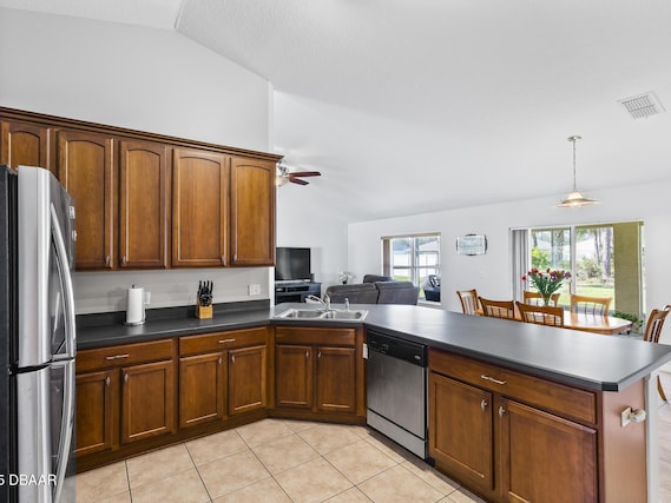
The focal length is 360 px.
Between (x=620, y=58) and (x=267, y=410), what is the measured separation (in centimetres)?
393

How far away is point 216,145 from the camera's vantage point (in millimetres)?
3107

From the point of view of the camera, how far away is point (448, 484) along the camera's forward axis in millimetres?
2191

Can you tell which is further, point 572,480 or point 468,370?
point 468,370

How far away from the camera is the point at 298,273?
8586mm

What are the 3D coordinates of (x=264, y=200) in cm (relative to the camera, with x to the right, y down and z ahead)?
(-66, -47, 336)

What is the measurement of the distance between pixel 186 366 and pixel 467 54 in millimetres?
3320

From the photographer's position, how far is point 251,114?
12.0ft

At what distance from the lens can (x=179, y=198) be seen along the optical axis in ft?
9.67

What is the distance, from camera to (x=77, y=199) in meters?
2.56

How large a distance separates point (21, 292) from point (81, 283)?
1840 millimetres

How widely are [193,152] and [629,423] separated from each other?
3.35 metres

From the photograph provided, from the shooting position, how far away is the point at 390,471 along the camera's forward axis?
91.9 inches

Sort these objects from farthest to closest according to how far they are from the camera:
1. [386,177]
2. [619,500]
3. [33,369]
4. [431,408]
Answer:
1. [386,177]
2. [431,408]
3. [619,500]
4. [33,369]

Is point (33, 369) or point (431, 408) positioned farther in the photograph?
point (431, 408)

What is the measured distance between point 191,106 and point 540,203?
16.9 feet

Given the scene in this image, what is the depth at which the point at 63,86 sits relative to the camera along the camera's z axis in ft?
9.20

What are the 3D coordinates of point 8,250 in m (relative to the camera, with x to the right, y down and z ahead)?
(-1.05, 0.00, 1.16)

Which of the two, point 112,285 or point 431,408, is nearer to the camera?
point 431,408

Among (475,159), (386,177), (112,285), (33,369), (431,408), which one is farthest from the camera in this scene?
(386,177)

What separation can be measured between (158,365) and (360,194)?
5.54 metres

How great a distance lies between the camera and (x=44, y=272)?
1.24m

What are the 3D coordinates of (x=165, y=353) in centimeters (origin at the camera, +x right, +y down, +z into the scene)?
(-122, 74, 260)
